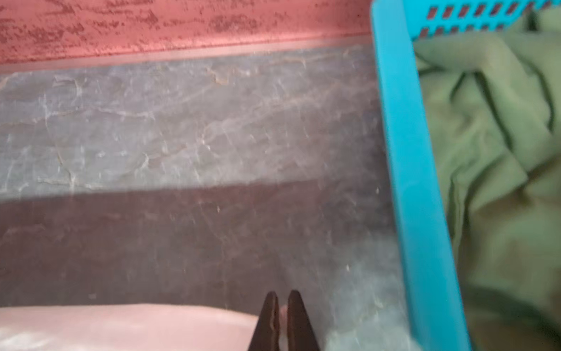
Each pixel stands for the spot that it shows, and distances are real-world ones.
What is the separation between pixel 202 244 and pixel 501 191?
0.21 m

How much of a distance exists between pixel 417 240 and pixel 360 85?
0.578 feet

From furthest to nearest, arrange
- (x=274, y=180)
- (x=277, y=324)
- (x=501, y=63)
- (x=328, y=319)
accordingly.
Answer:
(x=274, y=180) > (x=328, y=319) > (x=501, y=63) > (x=277, y=324)

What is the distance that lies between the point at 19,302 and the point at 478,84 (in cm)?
35.8

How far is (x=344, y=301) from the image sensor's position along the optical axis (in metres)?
0.17

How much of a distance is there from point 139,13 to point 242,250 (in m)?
0.24

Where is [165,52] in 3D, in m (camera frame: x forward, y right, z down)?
(0.254, -0.124, -0.124)

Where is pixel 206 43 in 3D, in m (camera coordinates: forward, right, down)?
(0.255, -0.080, -0.134)

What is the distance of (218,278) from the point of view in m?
0.18

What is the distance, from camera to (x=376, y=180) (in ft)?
0.65

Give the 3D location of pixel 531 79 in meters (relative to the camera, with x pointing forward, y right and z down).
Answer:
(0.143, 0.152, -0.054)

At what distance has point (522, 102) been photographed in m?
0.14

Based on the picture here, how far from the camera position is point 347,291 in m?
0.17

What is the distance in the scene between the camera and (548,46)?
0.14 m

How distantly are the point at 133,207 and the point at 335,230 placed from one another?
0.558 ft

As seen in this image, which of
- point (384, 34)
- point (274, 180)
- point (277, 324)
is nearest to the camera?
point (277, 324)

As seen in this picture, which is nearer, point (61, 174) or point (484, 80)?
point (484, 80)

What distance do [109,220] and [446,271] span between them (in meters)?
0.23

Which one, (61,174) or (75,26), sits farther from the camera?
(75,26)

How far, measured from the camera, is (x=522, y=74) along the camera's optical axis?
0.467 ft

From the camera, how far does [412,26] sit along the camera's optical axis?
0.554 feet

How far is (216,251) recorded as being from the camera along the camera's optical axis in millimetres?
189

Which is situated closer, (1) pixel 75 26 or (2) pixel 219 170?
(2) pixel 219 170
